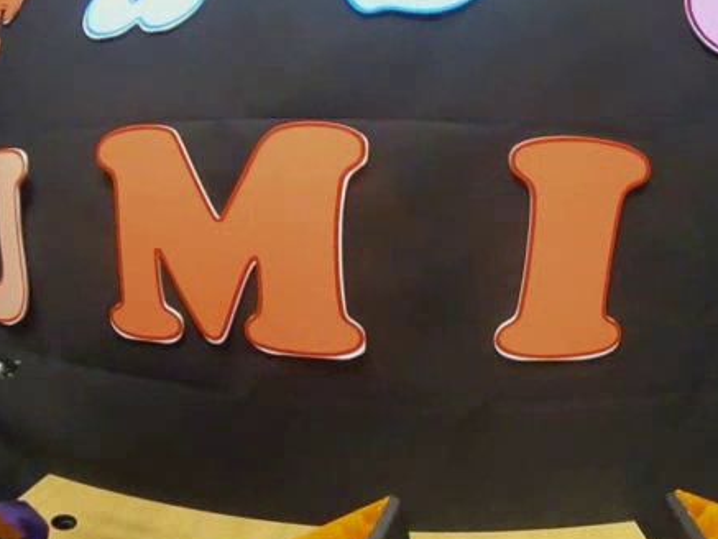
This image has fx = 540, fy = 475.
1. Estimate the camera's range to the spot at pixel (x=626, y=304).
Roughly 57.7 centimeters
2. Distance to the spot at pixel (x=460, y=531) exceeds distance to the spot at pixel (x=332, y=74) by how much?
Roughly 19.2 centimeters
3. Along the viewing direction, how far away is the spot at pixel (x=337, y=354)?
Roughly 64.5 centimeters
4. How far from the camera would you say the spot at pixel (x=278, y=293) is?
Roughly 63.0 centimeters
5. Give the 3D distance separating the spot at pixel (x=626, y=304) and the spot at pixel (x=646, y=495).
Roughly 39.1 centimeters
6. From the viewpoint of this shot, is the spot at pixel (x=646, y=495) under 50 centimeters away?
No
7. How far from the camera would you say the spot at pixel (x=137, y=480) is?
Roughly 80.0 centimeters
